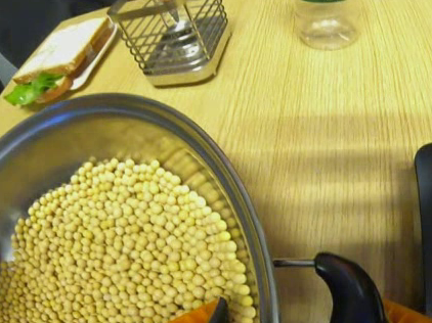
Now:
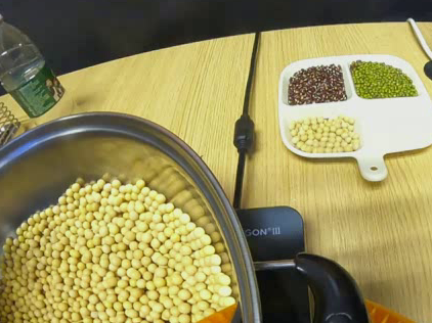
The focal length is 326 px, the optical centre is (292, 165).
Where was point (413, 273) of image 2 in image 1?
out of view
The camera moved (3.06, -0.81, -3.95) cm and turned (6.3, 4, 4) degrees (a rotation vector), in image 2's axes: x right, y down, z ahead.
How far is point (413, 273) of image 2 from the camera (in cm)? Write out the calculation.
Match in image 1: out of view, so can't triangulate
Depth ≈ 22.8 cm
